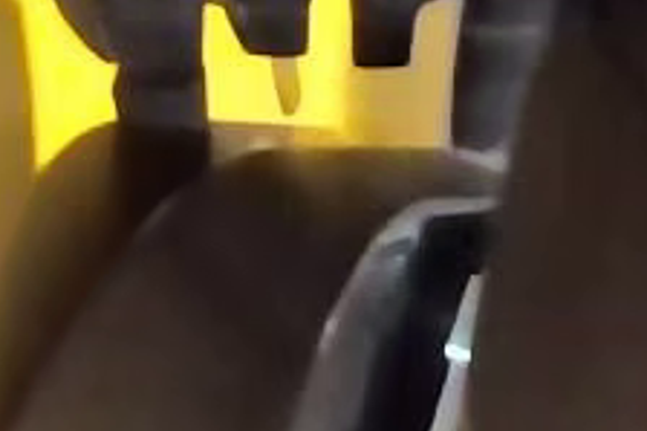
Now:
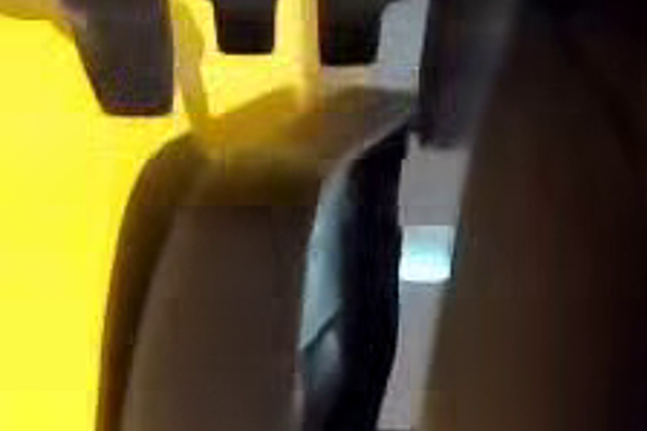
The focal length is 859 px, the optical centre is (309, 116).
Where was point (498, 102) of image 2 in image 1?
on the gripper
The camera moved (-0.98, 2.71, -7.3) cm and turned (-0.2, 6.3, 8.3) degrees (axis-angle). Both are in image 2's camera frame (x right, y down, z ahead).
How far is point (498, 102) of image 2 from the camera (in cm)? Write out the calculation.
Match in image 1: it moves with the camera, so can't triangulate
Depth by eye ≈ 6.6 cm
